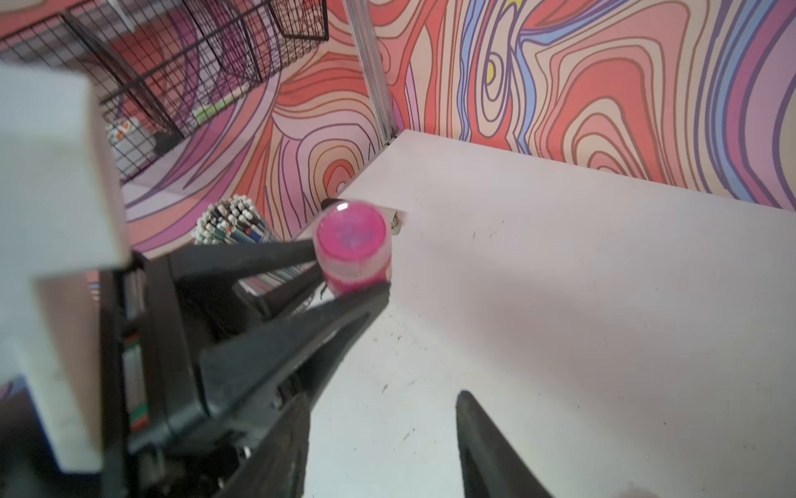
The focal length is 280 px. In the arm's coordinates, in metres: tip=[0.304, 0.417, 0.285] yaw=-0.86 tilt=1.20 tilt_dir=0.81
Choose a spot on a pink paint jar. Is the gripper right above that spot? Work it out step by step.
Pink paint jar: pixel (352, 239)
Where the gripper would land: (449, 479)
Error right in the picture ~ -0.009 m
Error up in the picture ~ 0.054 m
Picture right, in the arm's axes = (cos(yaw), sin(yaw)) = (cos(-0.86), sin(-0.86)) = (0.652, -0.758)
Picture up, in the arm's axes = (-sin(yaw), cos(yaw)) = (0.758, 0.652)
Move = error right * picture right + error up * picture up = -0.009 * (0.652, -0.758) + 0.054 * (0.758, 0.652) = (0.035, 0.042) m
Target = tip + move = (0.304, 0.417) + (0.035, 0.042) = (0.339, 0.459) m
Length of the move = sqrt(0.035**2 + 0.042**2) = 0.055 m
Lined up (within 0.02 m)? 0.055 >= 0.02, so no
